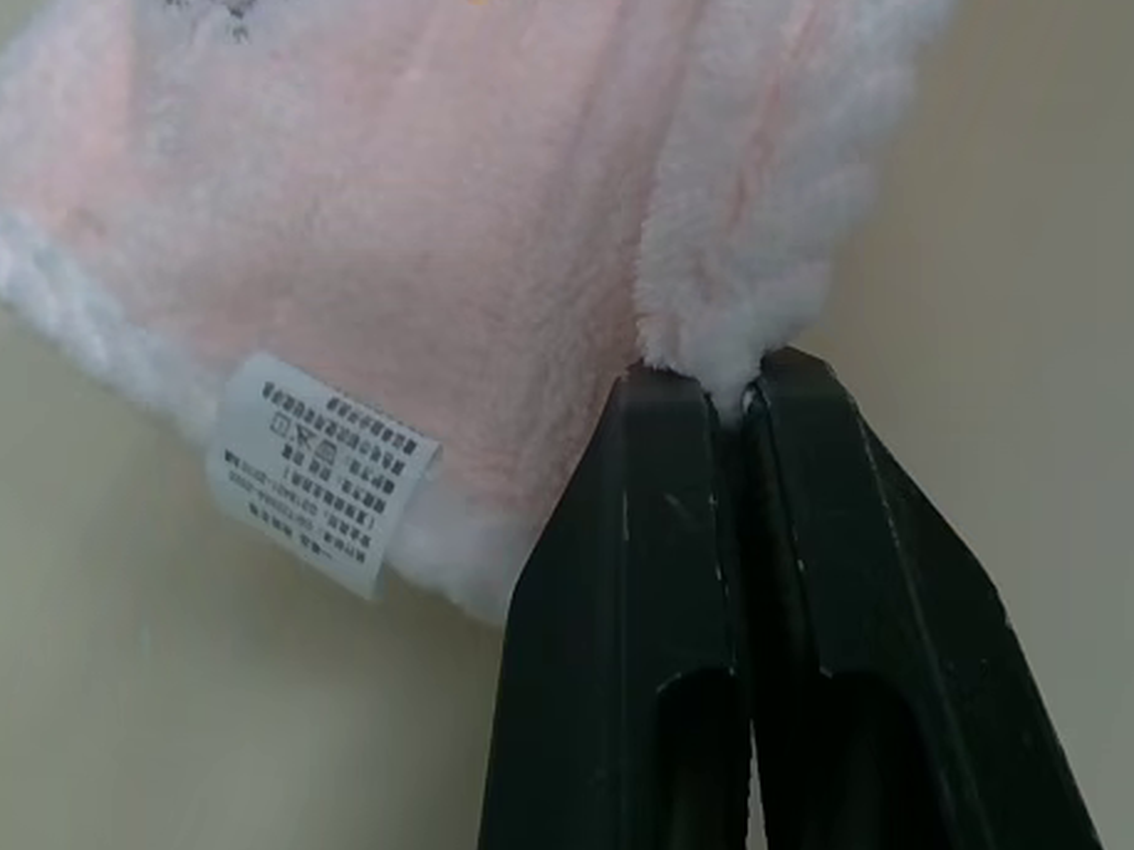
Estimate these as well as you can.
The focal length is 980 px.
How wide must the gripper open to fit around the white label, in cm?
1.7 cm
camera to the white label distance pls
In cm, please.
10.4 cm
